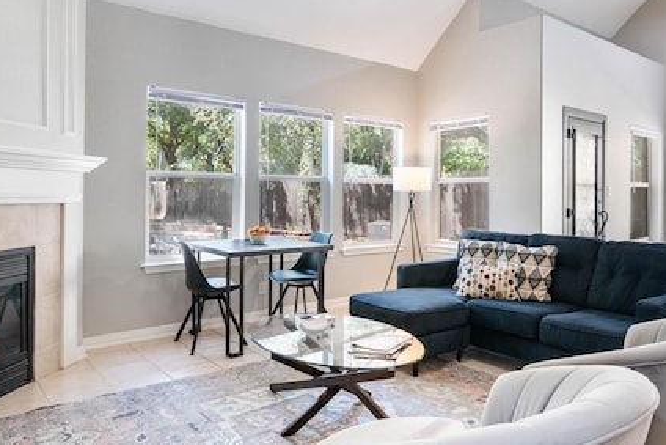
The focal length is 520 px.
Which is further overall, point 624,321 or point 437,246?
point 437,246

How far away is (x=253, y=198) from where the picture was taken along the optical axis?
192 inches

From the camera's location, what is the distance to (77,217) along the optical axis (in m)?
3.85

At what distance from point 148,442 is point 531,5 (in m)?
5.64

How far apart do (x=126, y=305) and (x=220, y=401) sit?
63.4 inches

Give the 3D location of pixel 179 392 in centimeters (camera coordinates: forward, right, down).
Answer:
(321, -89, 100)

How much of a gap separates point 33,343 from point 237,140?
2.24m

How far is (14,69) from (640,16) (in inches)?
273

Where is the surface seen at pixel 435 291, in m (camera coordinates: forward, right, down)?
(3.90, 0.79, 0.52)

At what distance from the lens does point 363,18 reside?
16.4 feet

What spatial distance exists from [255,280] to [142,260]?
40.1 inches

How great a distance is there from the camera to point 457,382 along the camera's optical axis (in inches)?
126

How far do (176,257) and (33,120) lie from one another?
1.64 metres

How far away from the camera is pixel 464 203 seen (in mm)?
5561

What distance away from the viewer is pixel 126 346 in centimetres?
416

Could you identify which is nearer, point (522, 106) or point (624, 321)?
point (624, 321)

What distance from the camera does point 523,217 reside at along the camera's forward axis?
472 cm

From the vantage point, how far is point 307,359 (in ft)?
7.95

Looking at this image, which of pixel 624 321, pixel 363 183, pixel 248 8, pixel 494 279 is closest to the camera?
pixel 624 321

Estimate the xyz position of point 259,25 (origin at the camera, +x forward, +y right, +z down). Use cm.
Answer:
(470, -65, -178)

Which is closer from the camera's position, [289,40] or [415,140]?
[289,40]

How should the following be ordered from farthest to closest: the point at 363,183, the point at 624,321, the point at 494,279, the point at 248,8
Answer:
the point at 363,183 → the point at 248,8 → the point at 494,279 → the point at 624,321

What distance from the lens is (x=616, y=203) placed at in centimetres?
545
